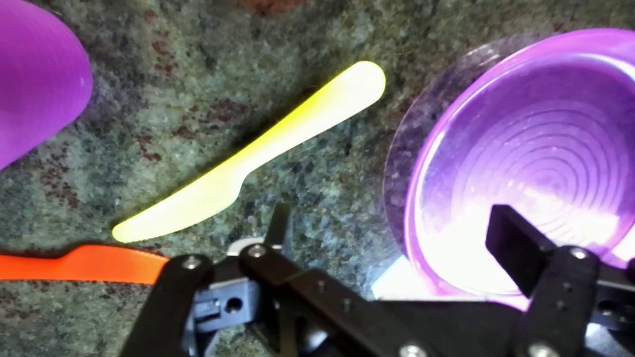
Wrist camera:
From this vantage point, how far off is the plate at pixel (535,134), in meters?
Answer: ~0.211 m
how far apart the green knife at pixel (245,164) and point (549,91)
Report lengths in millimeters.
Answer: ~173 mm
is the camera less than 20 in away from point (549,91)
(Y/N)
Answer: Y
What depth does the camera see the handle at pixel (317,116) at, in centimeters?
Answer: ~19.2 cm
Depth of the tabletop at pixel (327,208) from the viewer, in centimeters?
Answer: ~21.7 cm
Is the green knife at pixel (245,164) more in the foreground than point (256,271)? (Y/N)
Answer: N
